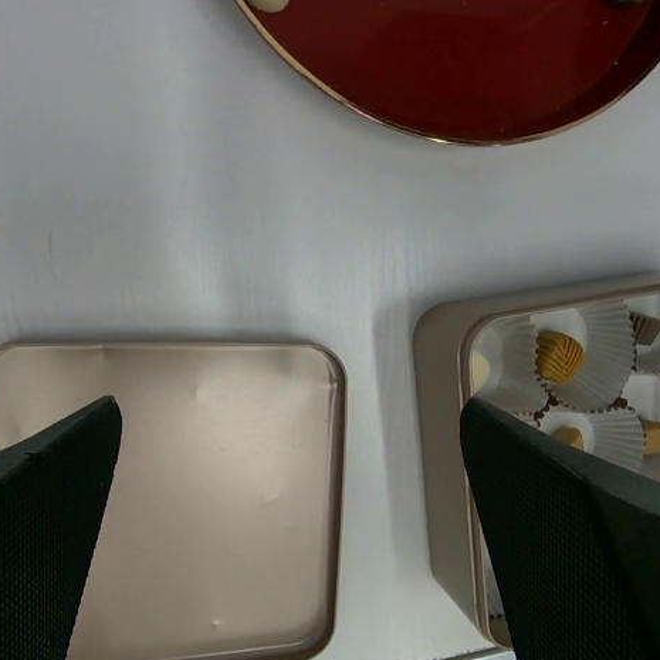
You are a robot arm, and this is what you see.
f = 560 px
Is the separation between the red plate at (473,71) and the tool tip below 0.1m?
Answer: no
